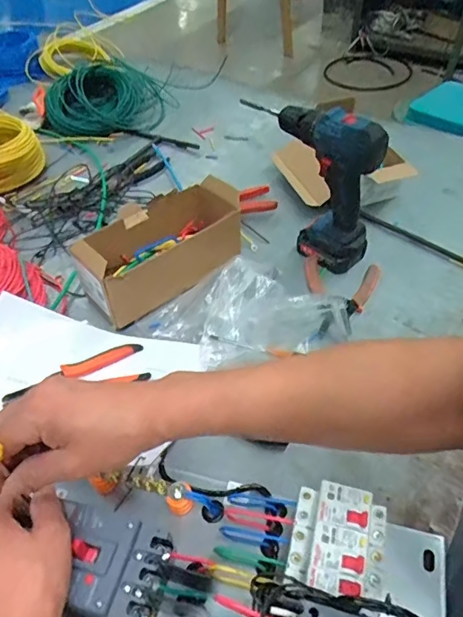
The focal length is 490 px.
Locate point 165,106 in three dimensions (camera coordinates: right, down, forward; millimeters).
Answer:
(-145, -443, 1063)

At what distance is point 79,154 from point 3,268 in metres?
0.39

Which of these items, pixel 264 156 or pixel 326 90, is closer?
pixel 264 156

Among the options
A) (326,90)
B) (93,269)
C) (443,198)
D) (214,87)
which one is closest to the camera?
(93,269)

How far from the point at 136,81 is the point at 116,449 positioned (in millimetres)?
937

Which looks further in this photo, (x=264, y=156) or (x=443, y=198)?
(x=264, y=156)

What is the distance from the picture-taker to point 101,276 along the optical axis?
602 mm

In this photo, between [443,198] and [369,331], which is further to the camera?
[443,198]

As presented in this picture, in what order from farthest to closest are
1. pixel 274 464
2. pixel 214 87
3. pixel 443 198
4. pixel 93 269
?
pixel 214 87, pixel 443 198, pixel 93 269, pixel 274 464

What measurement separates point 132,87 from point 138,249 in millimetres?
516

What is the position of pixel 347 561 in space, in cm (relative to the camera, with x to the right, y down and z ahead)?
(9.1, 19.8, 38.1)

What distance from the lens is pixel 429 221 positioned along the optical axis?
2.699 feet

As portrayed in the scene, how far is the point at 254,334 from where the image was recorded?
0.61 metres

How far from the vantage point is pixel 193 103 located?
1.08 meters

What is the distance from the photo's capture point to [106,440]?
1.161 ft

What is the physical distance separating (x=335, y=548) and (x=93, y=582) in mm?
195

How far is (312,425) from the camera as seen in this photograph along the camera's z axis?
37.1 centimetres

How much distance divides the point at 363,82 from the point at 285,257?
2277 millimetres

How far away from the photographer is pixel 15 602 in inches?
12.99

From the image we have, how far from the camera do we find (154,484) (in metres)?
0.47

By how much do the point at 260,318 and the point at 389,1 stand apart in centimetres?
250.9

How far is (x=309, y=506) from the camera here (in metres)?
0.43

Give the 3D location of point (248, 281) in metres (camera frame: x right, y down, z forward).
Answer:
(0.023, -0.035, 0.634)
